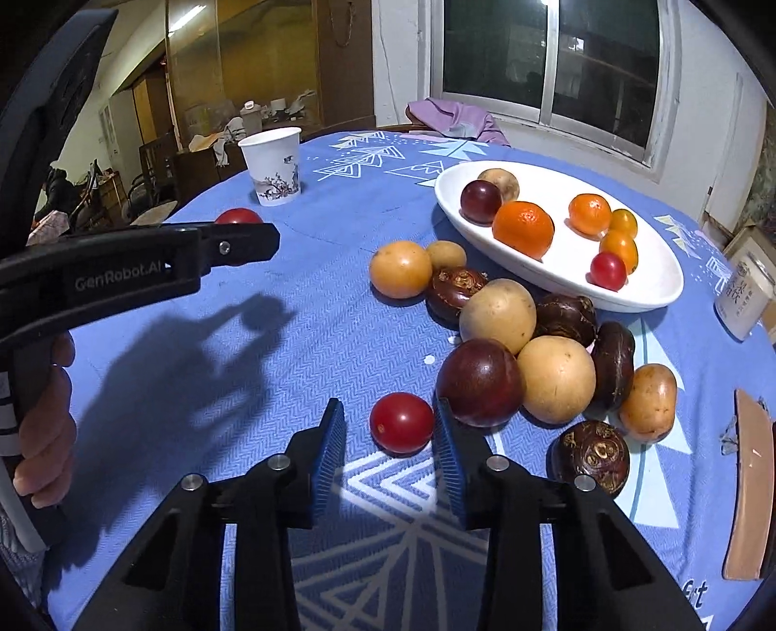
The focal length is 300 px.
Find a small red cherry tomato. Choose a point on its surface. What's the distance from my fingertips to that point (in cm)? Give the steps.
Where the fingertips would meet: at (392, 413), depth ≈ 12.9 cm
Small red cherry tomato: at (402, 422), depth ≈ 11.3 cm
Forward = object depth − fingertip depth = 11.3 − 12.9 = -1.6 cm
Right of the fingertips ≈ 0.4 cm
Down from the fingertips ≈ -0.1 cm
Distance = √(forward² + right² + down²) = √((-1.6)² + 0.4² + (-0.1)²) = 1.7 cm
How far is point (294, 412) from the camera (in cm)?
14.0
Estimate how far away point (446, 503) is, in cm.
11.1
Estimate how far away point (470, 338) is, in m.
0.146
